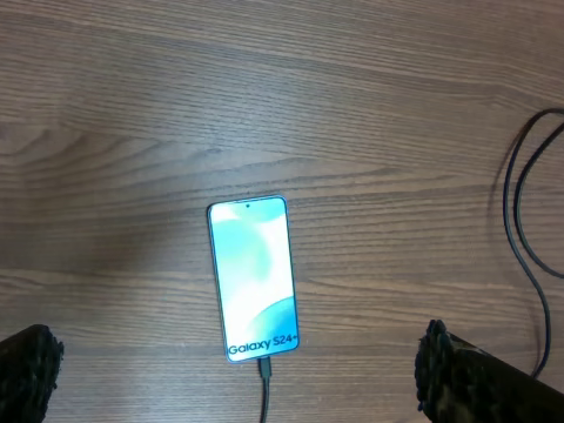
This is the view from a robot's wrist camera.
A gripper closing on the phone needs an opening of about 75 millimeters.
